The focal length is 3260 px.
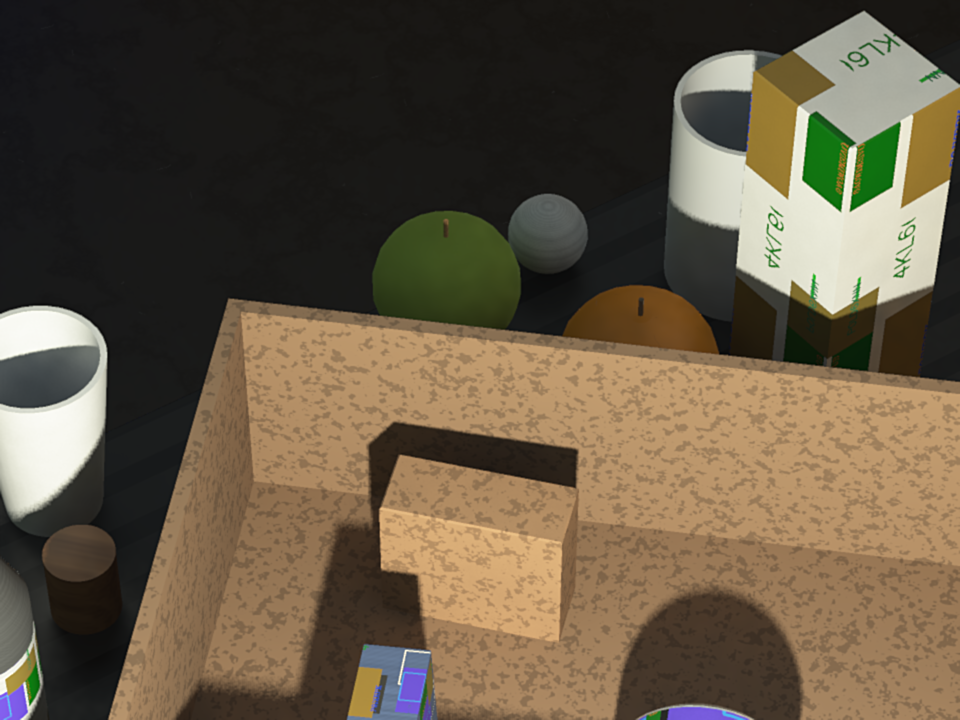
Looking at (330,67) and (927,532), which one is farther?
(330,67)

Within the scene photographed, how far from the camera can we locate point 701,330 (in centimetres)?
153.1

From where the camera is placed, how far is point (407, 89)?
2.856m

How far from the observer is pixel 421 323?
1452 millimetres

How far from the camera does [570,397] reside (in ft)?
4.807

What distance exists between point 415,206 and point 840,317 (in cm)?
129.6

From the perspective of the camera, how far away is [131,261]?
8.903 ft

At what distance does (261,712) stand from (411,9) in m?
1.550

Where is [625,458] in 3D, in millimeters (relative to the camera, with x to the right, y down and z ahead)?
(67, 45, 1490)

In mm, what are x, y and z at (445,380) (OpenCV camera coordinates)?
(-16, 9, 1470)

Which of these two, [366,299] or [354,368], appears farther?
[366,299]

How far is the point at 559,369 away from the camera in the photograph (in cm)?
145.3

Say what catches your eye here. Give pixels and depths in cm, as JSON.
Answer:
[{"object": "cylinder", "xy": [82, 579], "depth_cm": 145.7}, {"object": "ball", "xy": [547, 233], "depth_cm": 161.1}]

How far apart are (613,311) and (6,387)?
285 mm

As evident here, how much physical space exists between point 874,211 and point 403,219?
1.324 m

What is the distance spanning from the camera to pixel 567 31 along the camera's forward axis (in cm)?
290.8

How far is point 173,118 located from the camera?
2.831 metres

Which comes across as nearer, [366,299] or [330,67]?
[366,299]
